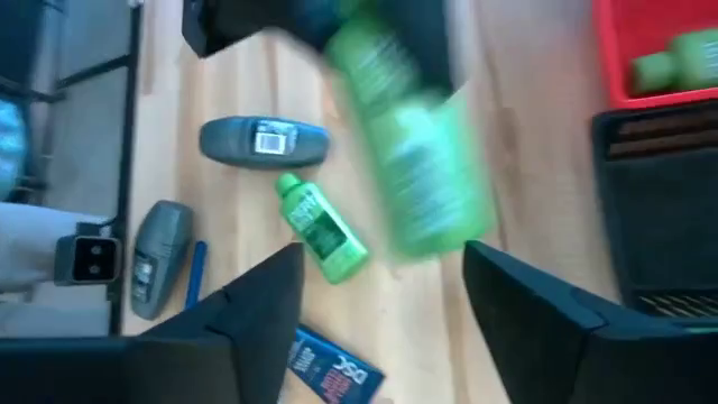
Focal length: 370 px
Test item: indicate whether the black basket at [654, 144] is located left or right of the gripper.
Right, judging by the image.
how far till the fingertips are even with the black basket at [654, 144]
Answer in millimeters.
Still 122 mm.
